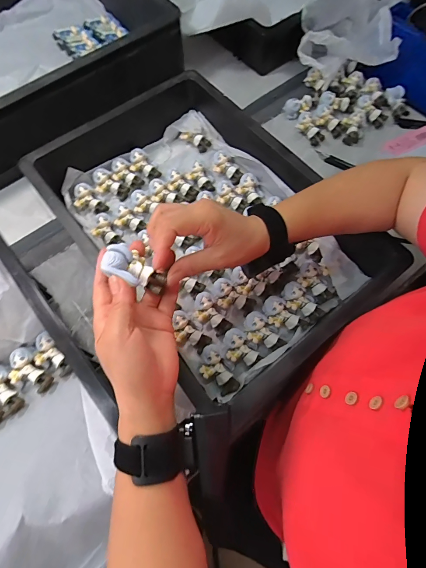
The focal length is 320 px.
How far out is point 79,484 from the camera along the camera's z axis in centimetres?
32.6

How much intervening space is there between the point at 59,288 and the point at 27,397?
154 mm

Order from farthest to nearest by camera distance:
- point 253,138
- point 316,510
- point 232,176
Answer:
point 232,176
point 253,138
point 316,510

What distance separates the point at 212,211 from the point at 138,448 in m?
0.21

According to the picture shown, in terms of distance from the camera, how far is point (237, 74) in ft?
1.98

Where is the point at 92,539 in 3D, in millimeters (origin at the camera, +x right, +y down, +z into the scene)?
(-124, 262, 327)

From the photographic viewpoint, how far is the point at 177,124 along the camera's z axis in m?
0.55

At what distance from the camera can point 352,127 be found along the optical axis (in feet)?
1.70

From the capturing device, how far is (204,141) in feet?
1.77

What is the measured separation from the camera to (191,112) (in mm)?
537

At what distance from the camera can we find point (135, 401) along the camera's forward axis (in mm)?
256

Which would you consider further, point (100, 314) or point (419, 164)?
point (419, 164)

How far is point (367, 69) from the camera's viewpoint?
0.51m

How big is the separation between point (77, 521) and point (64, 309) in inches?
10.14

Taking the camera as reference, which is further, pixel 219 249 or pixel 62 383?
pixel 62 383

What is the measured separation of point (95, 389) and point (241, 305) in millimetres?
210

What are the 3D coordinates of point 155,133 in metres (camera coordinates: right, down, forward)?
(-0.103, -0.272, 0.577)

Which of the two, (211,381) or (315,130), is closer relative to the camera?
(211,381)

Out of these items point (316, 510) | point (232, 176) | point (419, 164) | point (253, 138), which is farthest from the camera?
point (232, 176)

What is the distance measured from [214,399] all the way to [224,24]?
0.59m

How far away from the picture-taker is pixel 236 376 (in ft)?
1.34

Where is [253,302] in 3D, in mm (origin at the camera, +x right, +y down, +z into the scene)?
(55, 26, 442)

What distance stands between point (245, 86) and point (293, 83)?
3.71 inches
